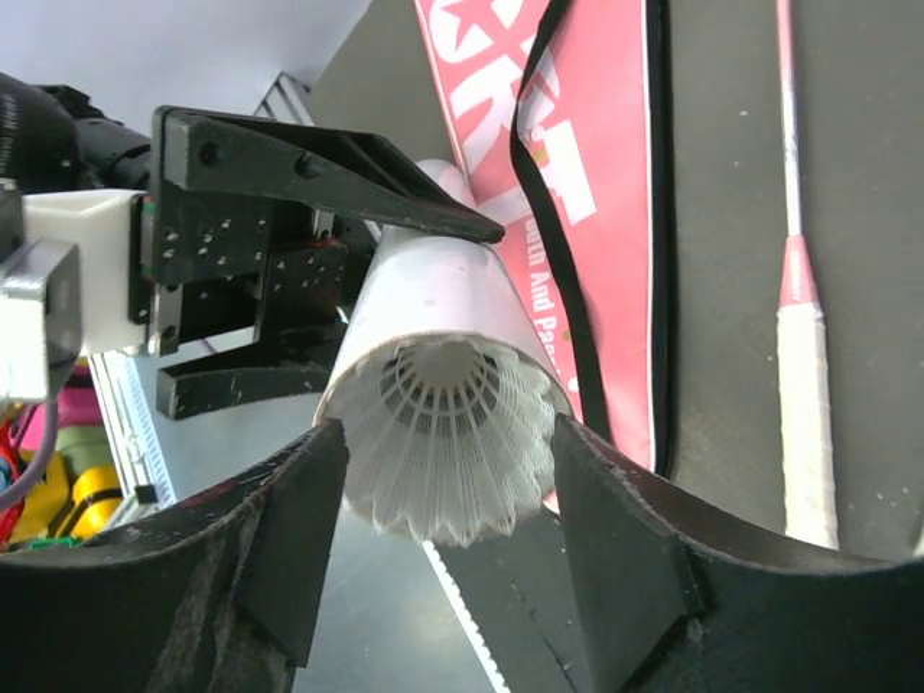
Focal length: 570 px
1. From the wrist camera view, how far is the shuttlecock from the fingertips?
A) 0.038m
B) 0.065m
C) 0.190m
D) 0.111m
A
2. Distance between end-effector fingertips and the black strap?
A) 0.364m
B) 0.244m
A
